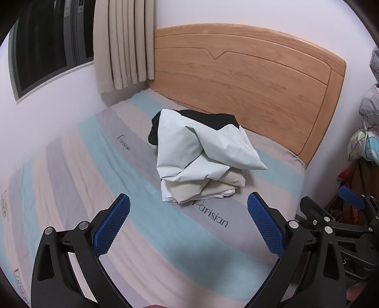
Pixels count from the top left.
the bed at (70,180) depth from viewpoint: 50.8 centimeters.
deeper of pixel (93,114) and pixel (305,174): Pixel (93,114).
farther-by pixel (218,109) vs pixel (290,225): 72.5 centimeters.
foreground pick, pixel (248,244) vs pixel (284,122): Pixel (248,244).
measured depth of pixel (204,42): 61.0 centimeters.
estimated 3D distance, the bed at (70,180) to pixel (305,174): 124.6 centimeters.
